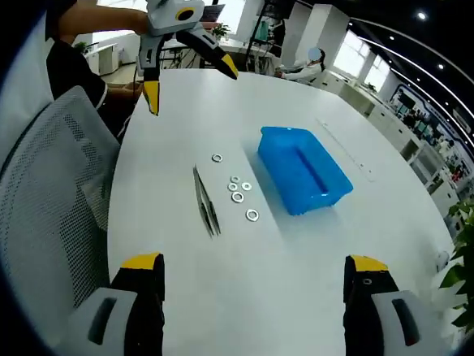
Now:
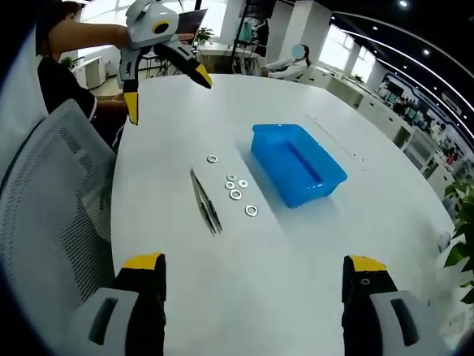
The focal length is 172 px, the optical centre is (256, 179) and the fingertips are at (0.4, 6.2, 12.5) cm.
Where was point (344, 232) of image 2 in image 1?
[345, 243]
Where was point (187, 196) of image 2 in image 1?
[188, 195]
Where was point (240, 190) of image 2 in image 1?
[243, 193]
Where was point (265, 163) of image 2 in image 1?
[270, 167]
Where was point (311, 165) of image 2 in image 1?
[317, 172]
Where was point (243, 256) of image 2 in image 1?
[240, 261]
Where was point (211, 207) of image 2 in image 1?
[211, 208]
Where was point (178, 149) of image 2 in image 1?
[183, 146]
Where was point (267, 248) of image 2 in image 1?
[265, 255]
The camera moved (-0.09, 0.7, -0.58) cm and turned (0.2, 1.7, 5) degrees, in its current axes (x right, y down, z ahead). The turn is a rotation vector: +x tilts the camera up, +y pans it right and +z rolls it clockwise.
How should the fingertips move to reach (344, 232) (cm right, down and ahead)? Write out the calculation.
Same point in image 1: (345, 243)
Lens distortion: too large to triangulate
Depth by eye ≈ 25.8 cm
Right of the camera ≈ 15.1 cm
Down from the camera ≈ 9.0 cm
From the fingertips = (right, down, depth) − fingertips = (15.1, 9.0, 25.8) − (0.4, 6.2, 12.5) = (14.7, 2.8, 13.3) cm
Would closing now pinch that exact spot? no
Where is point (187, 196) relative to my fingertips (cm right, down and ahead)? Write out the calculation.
Same point in image 1: (188, 195)
Lens distortion: small
Without the rotation = (188, 195) rotated by (-0.2, -1.7, -5) degrees = (184, 202)
Disparity in y = 202 − 196 = 6 px, too small to triangulate
Depth by eye ≈ 23.7 cm
Right of the camera ≈ -10.2 cm
Down from the camera ≈ 2.4 cm
From the fingertips = (right, down, depth) − fingertips = (-10.2, 2.4, 23.7) − (0.4, 6.2, 12.5) = (-10.6, -3.8, 11.2) cm
Would closing now pinch that exact spot? no
